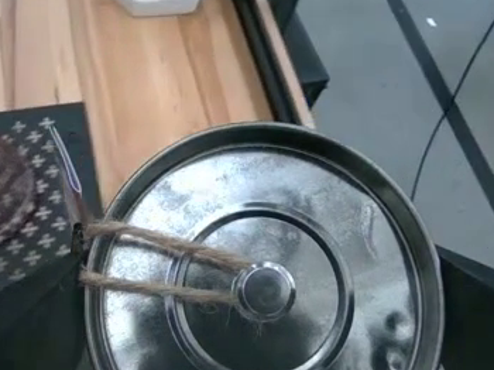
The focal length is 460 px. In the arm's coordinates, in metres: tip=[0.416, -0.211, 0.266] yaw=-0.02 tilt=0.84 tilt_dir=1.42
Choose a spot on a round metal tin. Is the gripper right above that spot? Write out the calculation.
Round metal tin: pixel (306, 363)
Going straight down, the gripper lands at: (255, 266)
Offset right in the picture ~ 0.012 m
Offset up in the picture ~ -0.022 m
Picture right, in the arm's axes = (cos(yaw), sin(yaw)) = (cos(-0.02), sin(-0.02)) = (1.000, -0.020)
Picture up, in the arm's axes = (-sin(yaw), cos(yaw)) = (0.020, 1.000)
Move = offset right * picture right + offset up * picture up = 0.012 * (1.000, -0.020) + (-0.022) * (0.020, 1.000) = (0.012, -0.022) m
Goal = tip + move = (0.416, -0.211) + (0.012, -0.022) = (0.428, -0.233) m
Distance to move = sqrt(0.012**2 + (-0.022)**2) = 0.025 m
Lined up (within 0.02 m)? 0.025 >= 0.02, so no
